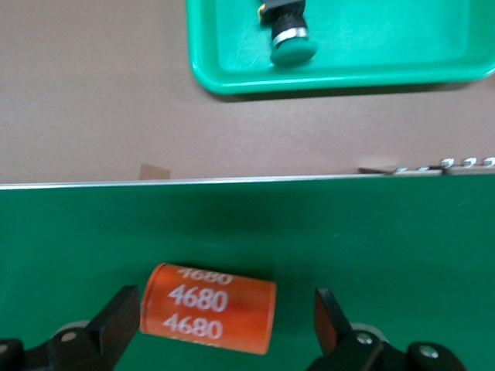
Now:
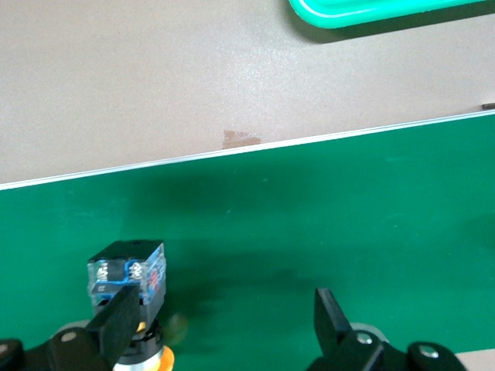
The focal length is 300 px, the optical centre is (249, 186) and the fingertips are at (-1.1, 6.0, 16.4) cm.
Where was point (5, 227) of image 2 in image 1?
out of view
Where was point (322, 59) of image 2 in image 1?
[225, 116]
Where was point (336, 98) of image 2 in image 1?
[235, 148]
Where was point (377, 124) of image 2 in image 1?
[269, 174]
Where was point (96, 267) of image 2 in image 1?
out of view
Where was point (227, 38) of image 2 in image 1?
[147, 90]
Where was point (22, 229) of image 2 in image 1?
out of view
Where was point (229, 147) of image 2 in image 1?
[144, 178]
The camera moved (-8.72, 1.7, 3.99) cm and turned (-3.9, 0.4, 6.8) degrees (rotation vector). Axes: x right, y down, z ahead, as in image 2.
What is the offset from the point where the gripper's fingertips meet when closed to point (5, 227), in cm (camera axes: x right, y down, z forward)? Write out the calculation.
Match in image 1: out of view, so can't triangulate
Estimated depth ≈ 17.4 cm
Right of the camera ≈ -14.4 cm
Down from the camera ≈ 2.4 cm
From the fingertips = (right, down, depth) − fingertips = (-14.4, 2.4, 17.4) − (-1.1, 6.0, 16.4) = (-13.3, -3.6, 1.0) cm
Between the fingers? no
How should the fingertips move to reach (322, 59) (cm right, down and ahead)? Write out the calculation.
Match in image 1: (225, 116)
Lens distortion: small
Corrected for the turn = (225, 116) rotated by (3.9, -0.4, -6.8) degrees = (213, 98)
Shift in x = 213 − 322 = -109 px
Pixels from centre = 213 − 249 = -36 px
Depth = (focal length × move right − pixels from centre × move ahead) ÷ shift = (300 × (-8.72) − (-36) × 3.99) ÷ (-109) = (-2616 − (-143.64)) ÷ (-109) = -2472.36 ÷ (-109) = 22.7 cm
Right of the camera = (x − centre x) × depth ÷ focal length = (322 − 249) × 22.7 ÷ 300 = 5.5 cm
Down from the camera = (y − centre y) × depth ÷ focal length = (59 − 186) × 22.7 ÷ 300 = -9.6 cm
From the fingertips = (right, down, depth) − fingertips = (5.5, -9.6, 22.7) − (-1.1, 6.0, 16.4) = (6.6, -15.6, 6.3) cm
Between the fingers? no
